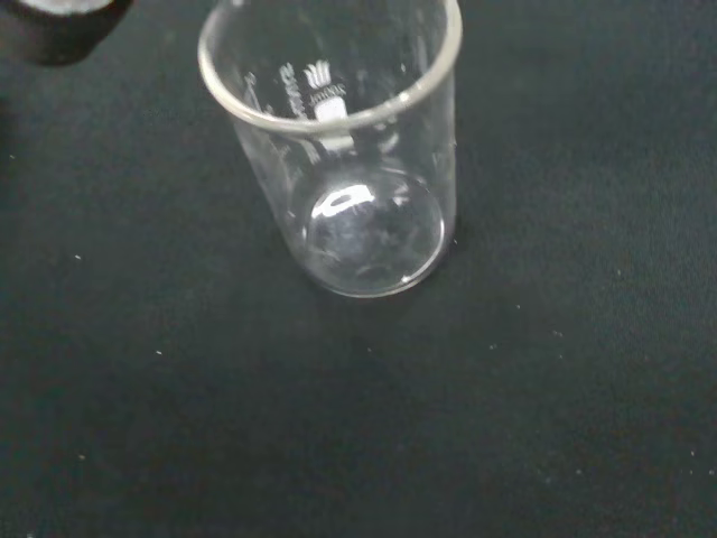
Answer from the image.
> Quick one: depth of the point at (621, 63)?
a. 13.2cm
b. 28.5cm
b. 28.5cm
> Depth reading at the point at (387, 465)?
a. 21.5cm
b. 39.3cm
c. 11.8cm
a. 21.5cm
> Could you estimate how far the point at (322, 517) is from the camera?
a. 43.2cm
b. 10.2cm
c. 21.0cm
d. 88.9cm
c. 21.0cm
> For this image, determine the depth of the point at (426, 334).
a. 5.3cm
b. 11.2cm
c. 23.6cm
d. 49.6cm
c. 23.6cm
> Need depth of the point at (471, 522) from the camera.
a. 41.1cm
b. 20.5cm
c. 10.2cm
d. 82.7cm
b. 20.5cm
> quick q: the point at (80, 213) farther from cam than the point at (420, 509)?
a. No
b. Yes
b. Yes
